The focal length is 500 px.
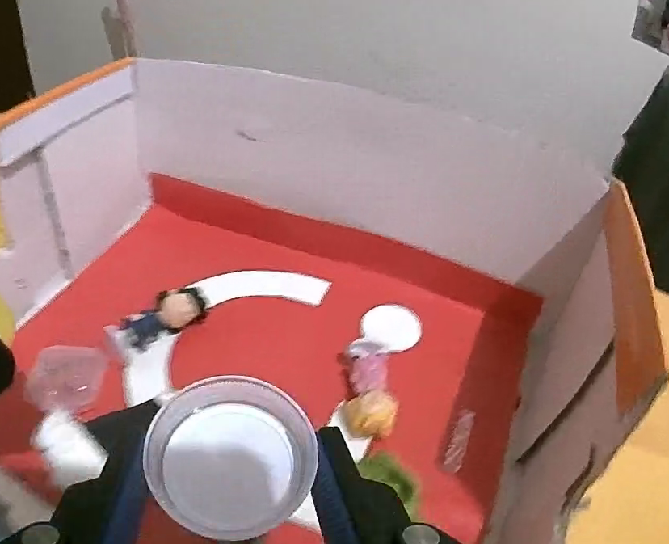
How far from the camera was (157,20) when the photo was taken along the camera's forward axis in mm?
1153

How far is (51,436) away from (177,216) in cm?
18.1

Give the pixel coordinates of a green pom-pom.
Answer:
(393, 474)

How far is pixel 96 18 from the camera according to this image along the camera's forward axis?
1.20 m

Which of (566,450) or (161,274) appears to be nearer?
(566,450)

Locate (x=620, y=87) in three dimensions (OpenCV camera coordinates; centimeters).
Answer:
(62.9, -39.8, 89.3)

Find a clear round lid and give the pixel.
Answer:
(233, 466)

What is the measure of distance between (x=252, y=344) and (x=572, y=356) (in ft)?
0.49

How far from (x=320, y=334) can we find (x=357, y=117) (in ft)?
0.36

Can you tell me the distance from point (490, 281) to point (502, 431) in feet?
0.25

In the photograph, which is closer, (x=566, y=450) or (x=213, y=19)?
(x=566, y=450)

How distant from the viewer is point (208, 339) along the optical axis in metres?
0.24

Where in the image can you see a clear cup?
[67,375]

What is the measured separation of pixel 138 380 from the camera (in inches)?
8.39

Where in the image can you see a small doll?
(168, 314)

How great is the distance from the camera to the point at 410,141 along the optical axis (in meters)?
0.23

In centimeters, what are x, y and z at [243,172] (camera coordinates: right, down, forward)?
(-5.0, -5.7, 27.9)

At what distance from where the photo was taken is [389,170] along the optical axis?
247 millimetres

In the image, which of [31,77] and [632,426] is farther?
[31,77]

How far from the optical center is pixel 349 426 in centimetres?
20.6

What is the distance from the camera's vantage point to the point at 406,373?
23.4 cm
